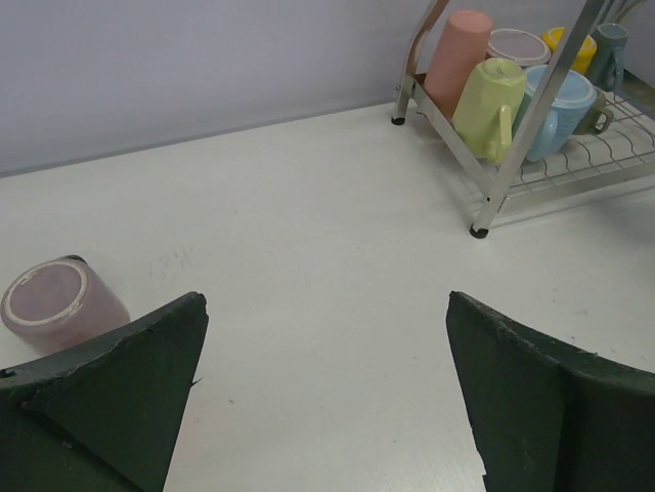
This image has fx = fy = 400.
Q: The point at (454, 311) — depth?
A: I'd say 13.8 centimetres.
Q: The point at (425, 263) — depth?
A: I'd say 50.3 centimetres.
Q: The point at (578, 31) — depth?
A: I'd say 33.4 centimetres.
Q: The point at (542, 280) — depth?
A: I'd say 49.2 centimetres.
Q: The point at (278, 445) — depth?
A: I'd say 37.1 centimetres.
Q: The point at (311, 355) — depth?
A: I'd say 42.6 centimetres.
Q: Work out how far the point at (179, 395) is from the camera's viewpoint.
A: About 12.1 centimetres.
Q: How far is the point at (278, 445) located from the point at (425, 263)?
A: I'd say 26.9 centimetres.
